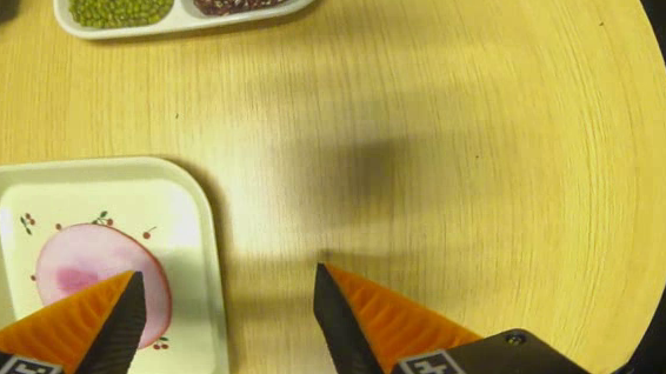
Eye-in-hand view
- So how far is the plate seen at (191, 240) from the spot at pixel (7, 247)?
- Best guess: 12.2 centimetres.
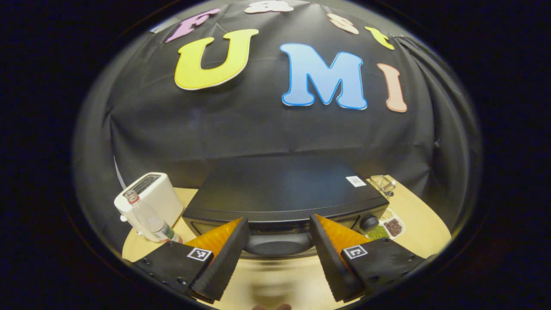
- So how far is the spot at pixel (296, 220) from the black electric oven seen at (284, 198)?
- Best guess: 5.4 centimetres.
